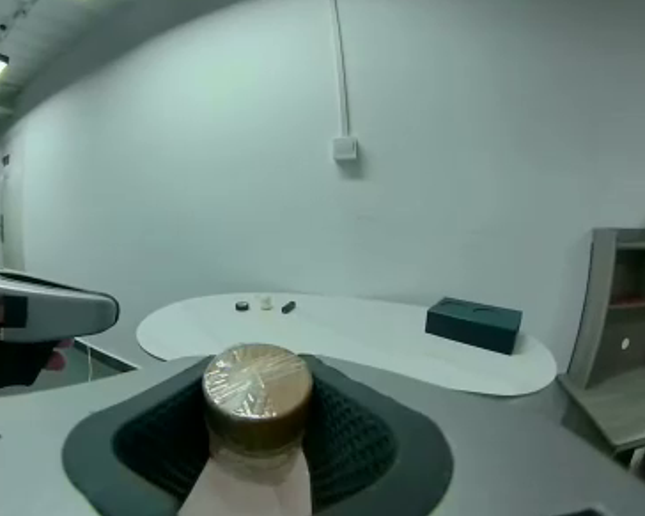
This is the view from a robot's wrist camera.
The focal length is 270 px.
The estimated depth of the brown foil-topped cap located at (256,398) from the camera is 7.5 centimeters.
The range from the camera to the table located at (365,334) is 79.1 centimeters.
Relative to pixel (264,360), pixel (100,7) is further back by 87.0 centimeters.
distance from the brown foil-topped cap located at (256,398) to pixel (498,302) is roughly 117.4 centimeters
The 3D distance between the table located at (365,334) and pixel (100,7) comes to 249.9 centimeters.
